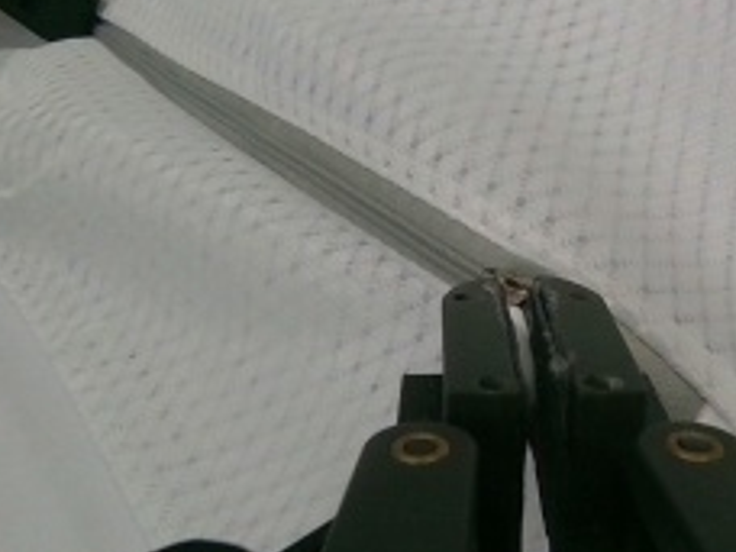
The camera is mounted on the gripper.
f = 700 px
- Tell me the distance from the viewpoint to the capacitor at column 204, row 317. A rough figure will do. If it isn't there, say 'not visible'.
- not visible
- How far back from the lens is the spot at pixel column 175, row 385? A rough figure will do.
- 7 inches
